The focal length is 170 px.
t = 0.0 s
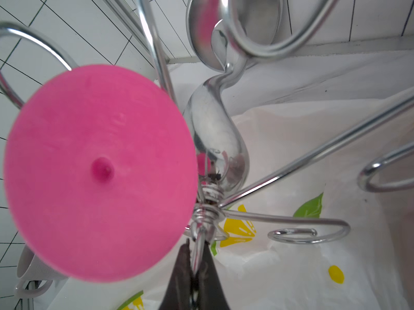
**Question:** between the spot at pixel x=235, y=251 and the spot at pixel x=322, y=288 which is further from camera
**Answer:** the spot at pixel x=235, y=251

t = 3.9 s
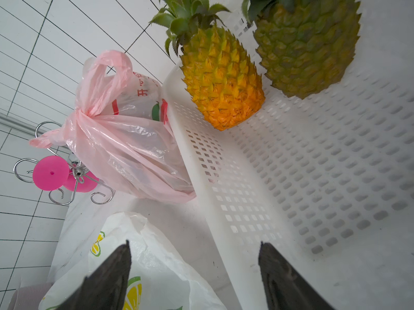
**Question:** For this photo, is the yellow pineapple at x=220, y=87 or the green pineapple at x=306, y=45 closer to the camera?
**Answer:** the green pineapple

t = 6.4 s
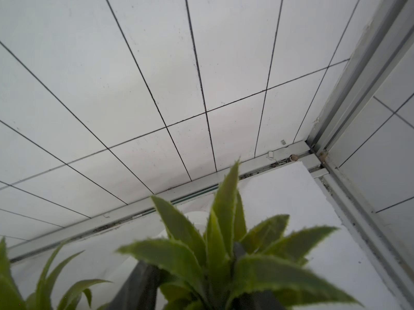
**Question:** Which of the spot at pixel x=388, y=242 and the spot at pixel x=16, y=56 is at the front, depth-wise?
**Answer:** the spot at pixel x=16, y=56

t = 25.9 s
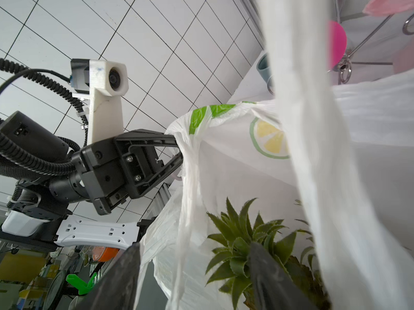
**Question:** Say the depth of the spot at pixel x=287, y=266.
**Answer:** 9.4 centimetres

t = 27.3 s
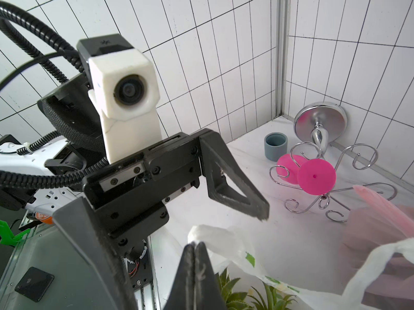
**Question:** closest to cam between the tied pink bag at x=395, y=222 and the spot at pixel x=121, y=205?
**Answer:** the spot at pixel x=121, y=205

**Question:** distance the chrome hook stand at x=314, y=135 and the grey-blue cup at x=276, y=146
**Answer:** 12.0 centimetres

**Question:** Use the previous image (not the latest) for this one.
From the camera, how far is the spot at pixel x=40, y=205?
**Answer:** 23.4 centimetres

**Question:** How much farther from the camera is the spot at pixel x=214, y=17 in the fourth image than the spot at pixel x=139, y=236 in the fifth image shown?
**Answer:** 49.2 centimetres

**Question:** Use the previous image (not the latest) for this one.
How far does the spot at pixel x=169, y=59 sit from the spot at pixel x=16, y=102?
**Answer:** 46.8 centimetres

